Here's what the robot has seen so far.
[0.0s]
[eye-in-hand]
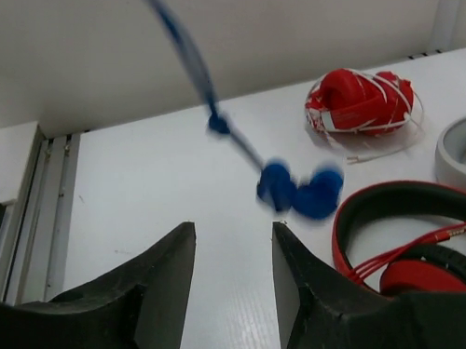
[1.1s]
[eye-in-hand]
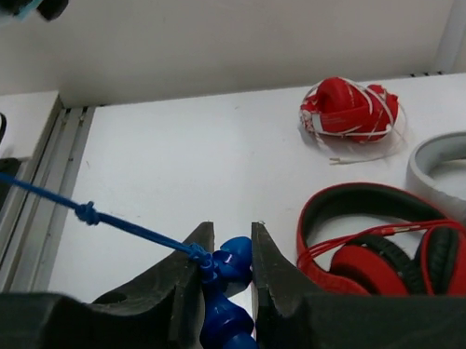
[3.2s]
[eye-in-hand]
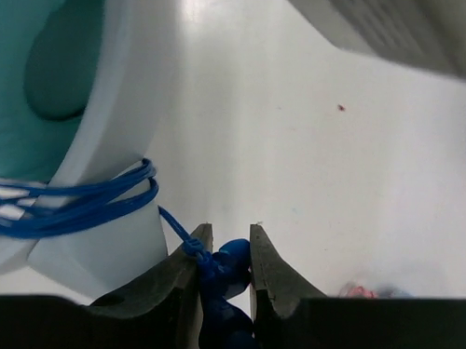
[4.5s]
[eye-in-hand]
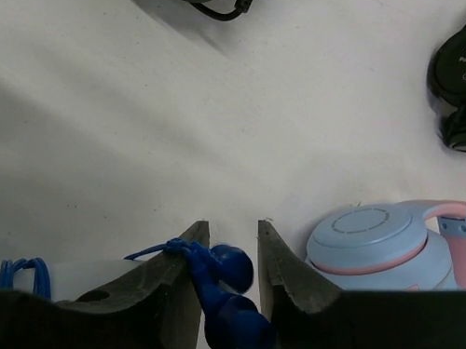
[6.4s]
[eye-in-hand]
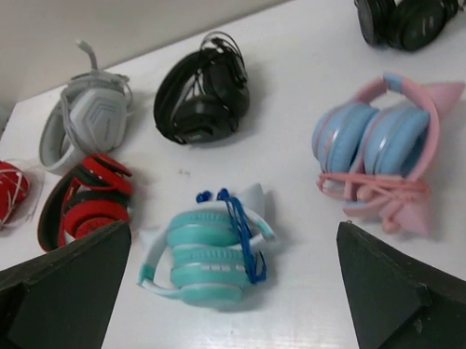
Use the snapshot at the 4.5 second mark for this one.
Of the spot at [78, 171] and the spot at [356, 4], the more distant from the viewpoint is the spot at [356, 4].
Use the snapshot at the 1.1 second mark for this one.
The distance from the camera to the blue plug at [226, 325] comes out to 10 cm.
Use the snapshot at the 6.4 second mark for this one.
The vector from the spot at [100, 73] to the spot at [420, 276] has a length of 64 cm.
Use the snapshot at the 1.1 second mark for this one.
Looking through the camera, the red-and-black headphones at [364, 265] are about 29 cm away.
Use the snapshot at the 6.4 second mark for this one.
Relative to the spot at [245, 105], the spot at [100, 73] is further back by 11 cm.
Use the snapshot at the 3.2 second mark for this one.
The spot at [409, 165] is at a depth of 31 cm.
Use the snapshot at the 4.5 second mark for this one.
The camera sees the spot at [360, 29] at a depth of 27 cm.
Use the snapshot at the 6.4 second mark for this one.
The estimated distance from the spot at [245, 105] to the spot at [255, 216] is 18 cm.
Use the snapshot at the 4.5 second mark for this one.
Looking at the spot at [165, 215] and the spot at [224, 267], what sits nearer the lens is the spot at [224, 267].
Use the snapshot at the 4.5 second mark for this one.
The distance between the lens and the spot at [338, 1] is 26 cm.
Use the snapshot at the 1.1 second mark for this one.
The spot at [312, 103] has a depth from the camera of 55 cm.
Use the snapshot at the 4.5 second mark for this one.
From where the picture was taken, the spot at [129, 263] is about 18 cm away.
